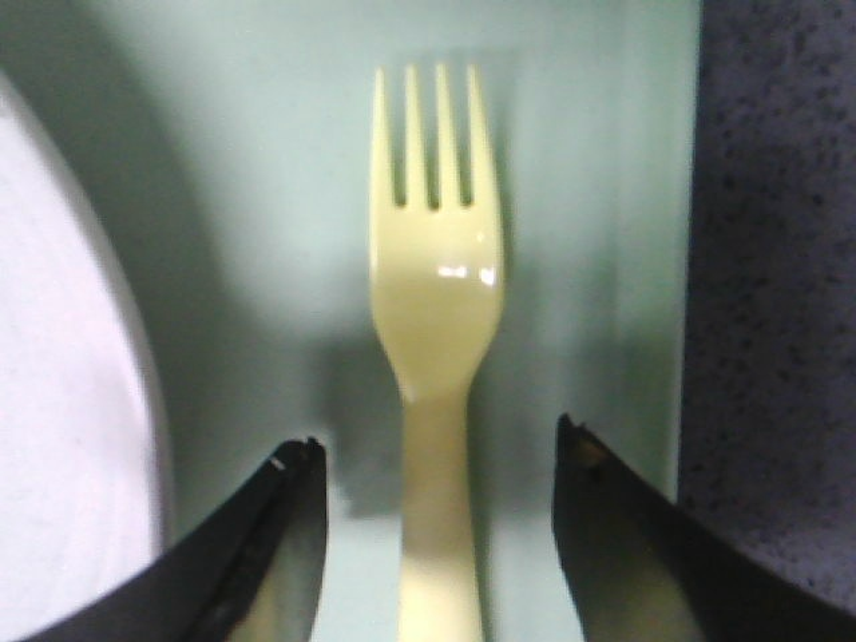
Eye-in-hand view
Hey, if I want the gripper to line up with the fork at (x=438, y=284), should it head down or up in the picture?
up
Could you work out how the fork at (x=438, y=284) must move to reach the plate at (x=82, y=421), in terms of the camera's left/right, up/down and forward/back? Report lengths in cm.
left by 6.8 centimetres, down by 2.6 centimetres and forward by 0.5 centimetres
